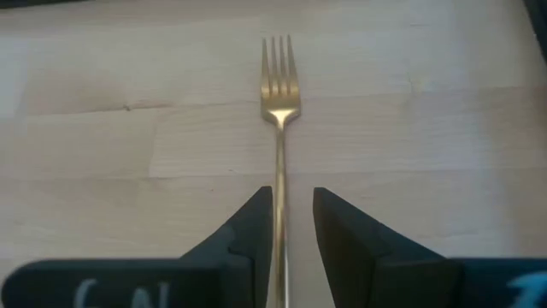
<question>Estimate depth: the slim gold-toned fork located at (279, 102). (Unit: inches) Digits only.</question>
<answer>6.3</answer>
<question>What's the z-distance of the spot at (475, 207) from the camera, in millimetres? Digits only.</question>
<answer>138</answer>
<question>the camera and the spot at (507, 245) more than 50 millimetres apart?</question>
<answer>Yes</answer>
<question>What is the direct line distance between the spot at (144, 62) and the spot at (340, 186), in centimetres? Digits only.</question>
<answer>15.4</answer>
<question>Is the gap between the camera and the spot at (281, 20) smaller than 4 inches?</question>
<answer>No</answer>
